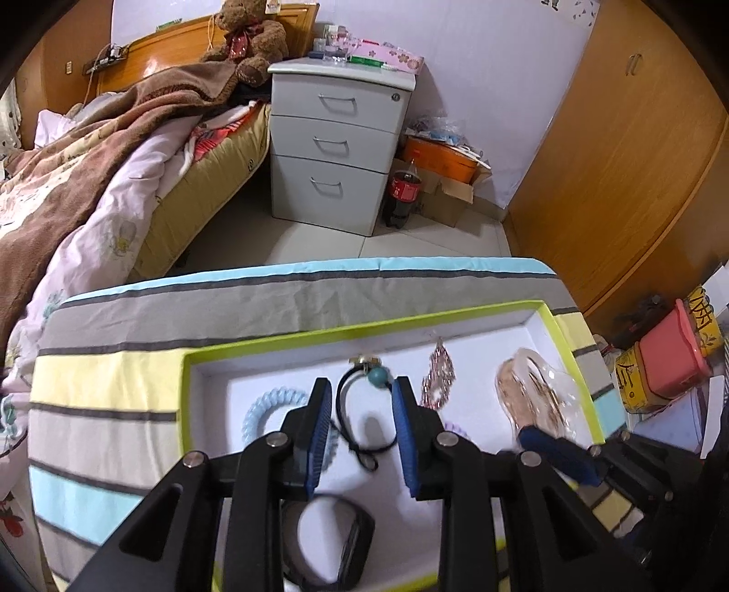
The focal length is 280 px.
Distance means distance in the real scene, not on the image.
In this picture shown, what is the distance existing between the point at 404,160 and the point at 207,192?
693mm

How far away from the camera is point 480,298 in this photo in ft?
0.778

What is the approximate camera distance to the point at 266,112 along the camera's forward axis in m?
0.651

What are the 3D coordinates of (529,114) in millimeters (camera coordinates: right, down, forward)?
(720, -849, 798)

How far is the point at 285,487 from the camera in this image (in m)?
0.065

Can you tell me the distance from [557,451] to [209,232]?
106.6 centimetres

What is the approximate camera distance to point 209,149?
53.2 cm

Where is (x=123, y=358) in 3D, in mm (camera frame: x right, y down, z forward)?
(-172, 33, 148)

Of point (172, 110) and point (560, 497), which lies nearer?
point (560, 497)

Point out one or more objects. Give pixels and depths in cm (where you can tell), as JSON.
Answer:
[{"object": "blue tie", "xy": [274, 410]}, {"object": "black elastic", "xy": [365, 410], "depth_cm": 16.6}, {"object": "black band", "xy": [337, 547]}]

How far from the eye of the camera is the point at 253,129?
635mm

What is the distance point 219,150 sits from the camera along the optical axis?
0.556 metres

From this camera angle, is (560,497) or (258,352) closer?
(560,497)

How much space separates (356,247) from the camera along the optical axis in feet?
3.147

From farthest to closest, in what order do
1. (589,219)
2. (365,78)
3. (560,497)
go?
1. (589,219)
2. (365,78)
3. (560,497)

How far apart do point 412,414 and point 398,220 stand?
1.007m

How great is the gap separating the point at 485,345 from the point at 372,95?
2.287 ft

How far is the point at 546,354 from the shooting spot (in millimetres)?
207
